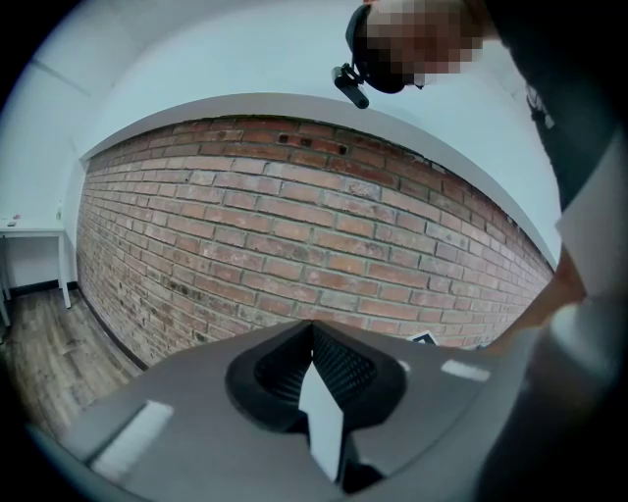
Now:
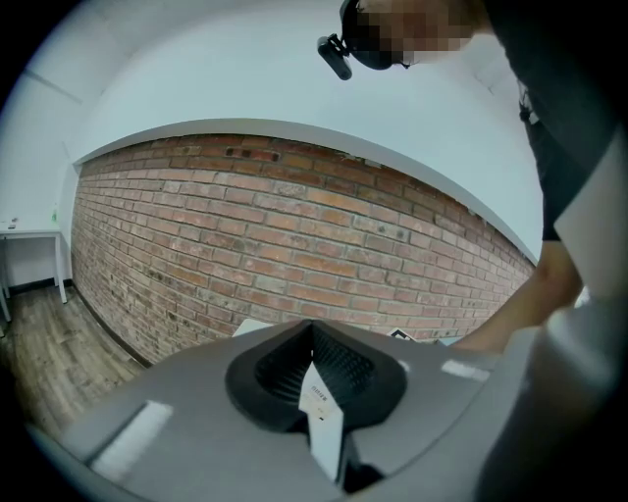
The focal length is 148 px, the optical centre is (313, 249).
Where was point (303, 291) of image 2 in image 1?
[375, 306]
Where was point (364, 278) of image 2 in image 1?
[433, 289]
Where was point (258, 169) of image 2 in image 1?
[323, 161]
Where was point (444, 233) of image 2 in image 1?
[492, 241]
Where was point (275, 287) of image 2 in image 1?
[344, 304]
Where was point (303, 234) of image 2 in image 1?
[379, 242]
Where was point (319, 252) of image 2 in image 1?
[394, 262]
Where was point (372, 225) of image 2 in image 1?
[441, 232]
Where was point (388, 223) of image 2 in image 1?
[453, 230]
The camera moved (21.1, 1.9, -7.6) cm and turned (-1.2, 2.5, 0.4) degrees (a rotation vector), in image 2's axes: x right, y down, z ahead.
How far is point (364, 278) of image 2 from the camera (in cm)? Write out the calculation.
Match in image 1: (433, 289)
Lens distortion: too large to triangulate
Estimated depth ≈ 52.1 cm
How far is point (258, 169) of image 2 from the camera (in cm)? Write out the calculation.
Match in image 1: (323, 161)
Lens distortion: too large to triangulate
Estimated depth ≈ 48.1 cm
